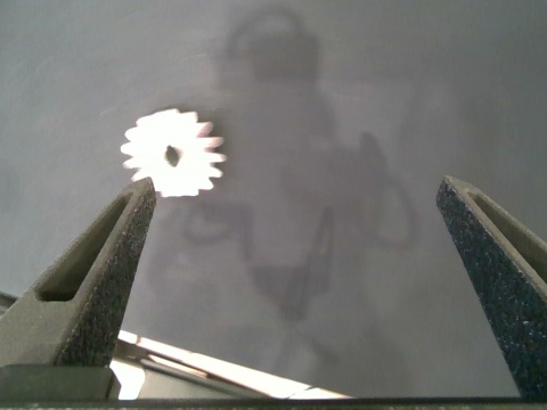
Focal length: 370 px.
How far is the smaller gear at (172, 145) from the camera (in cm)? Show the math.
Physical size ≈ 4.8 cm
Opposite edges: (171, 109), (174, 195)
Size in the image = √((174 − 171)² + (195 − 109)²) = 86 px
Distance from the camera = focal length × physical size / size in the image = 370 × 4.8 / 86 = 20.7 cm
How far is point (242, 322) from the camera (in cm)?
28.7
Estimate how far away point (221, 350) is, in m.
0.298
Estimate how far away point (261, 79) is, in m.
0.216
